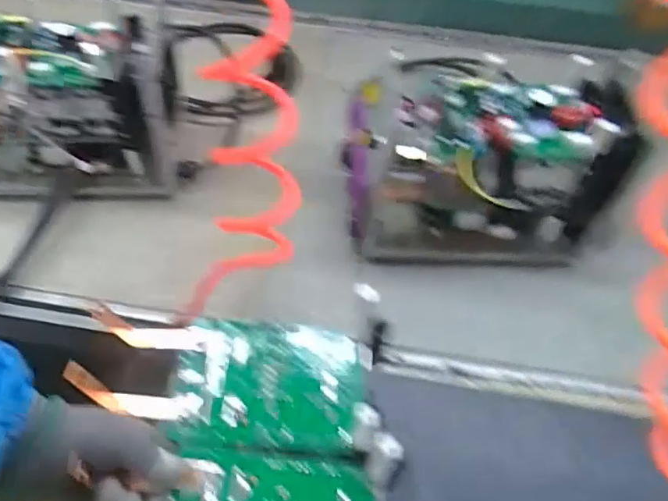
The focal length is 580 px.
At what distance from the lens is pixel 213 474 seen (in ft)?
1.526

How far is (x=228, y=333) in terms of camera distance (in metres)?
0.537

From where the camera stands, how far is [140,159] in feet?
2.481

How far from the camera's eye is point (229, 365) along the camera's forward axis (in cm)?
51.4

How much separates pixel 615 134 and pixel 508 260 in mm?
210

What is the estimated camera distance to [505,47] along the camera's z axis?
1010mm

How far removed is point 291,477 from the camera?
0.468 m

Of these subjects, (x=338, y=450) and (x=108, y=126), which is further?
(x=108, y=126)

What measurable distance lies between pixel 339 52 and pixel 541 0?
1.383 feet

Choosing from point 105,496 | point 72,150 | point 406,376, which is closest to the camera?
point 105,496

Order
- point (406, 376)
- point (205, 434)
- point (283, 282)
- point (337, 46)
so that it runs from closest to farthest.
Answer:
1. point (205, 434)
2. point (406, 376)
3. point (283, 282)
4. point (337, 46)

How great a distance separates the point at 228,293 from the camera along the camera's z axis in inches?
33.91

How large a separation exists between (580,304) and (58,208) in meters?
0.695

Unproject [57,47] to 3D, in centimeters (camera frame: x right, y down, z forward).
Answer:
(-32.2, -23.7, 66.6)

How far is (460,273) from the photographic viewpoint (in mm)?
748

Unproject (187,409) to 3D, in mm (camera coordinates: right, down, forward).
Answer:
(-128, 138, 500)

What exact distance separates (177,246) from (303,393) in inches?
13.15

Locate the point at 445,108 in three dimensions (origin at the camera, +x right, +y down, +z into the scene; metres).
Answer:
(0.119, -0.153, 0.624)

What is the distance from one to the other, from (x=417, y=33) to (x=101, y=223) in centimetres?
64.5

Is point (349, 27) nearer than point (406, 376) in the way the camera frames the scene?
No

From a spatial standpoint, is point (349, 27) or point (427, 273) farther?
point (349, 27)

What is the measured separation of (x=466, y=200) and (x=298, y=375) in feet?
1.080

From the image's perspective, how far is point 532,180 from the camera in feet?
2.168
